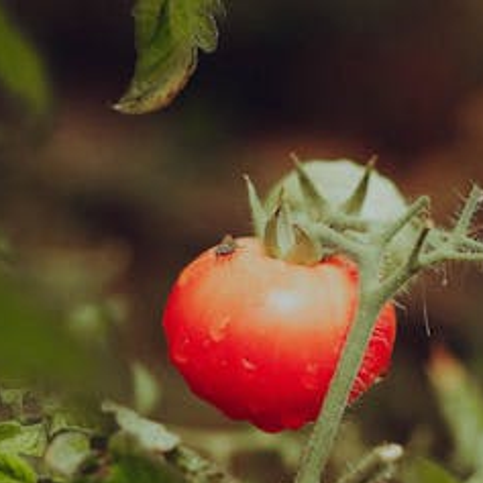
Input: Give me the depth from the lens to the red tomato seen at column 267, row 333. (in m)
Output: The depth is 0.526m.
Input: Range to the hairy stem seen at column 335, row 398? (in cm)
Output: Its depth is about 49.3cm.
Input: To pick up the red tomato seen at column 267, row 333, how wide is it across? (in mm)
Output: It's about 61mm across.
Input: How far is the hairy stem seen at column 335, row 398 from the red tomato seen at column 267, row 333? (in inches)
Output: ~1.6in
